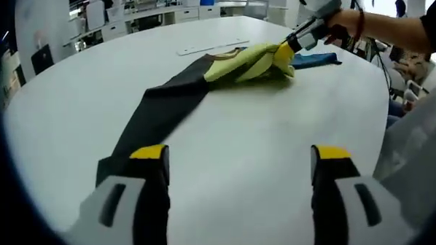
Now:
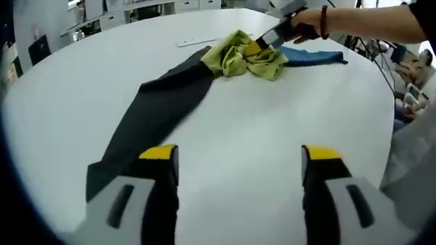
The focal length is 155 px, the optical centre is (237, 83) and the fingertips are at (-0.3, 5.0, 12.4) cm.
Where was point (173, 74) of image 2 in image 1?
[177, 80]
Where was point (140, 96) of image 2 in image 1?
[145, 101]
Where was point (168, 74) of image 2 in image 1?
[171, 80]
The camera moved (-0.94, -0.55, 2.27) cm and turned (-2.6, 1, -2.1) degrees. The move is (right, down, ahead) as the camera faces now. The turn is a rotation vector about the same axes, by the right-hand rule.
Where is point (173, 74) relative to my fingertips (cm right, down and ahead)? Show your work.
In image 1: (177, 80)
Lens distortion: small
Without the rotation = (177, 80) rotated by (2.6, -1, 2.1) degrees = (174, 71)
Disparity in y = 71 - 74 = -3 px, too small to triangulate
Estimated depth ≈ 28.0 cm
Right of the camera ≈ -12.4 cm
Down from the camera ≈ -1.7 cm
Offset = (right, down, depth) - fingertips = (-12.4, -1.7, 28.0) - (-0.3, 5.0, 12.4) = (-12.1, -6.7, 15.6) cm
If I closed now, would that point be between the fingertips? no
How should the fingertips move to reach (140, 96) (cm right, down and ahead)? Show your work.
In image 1: (145, 101)
Lens distortion: too large to triangulate
Estimated depth ≈ 24.4 cm
Right of the camera ≈ -18.1 cm
Down from the camera ≈ 2.5 cm
Offset = (right, down, depth) - fingertips = (-18.1, 2.5, 24.4) - (-0.3, 5.0, 12.4) = (-17.8, -2.5, 12.0) cm
If I closed now, would that point be between the fingertips? no
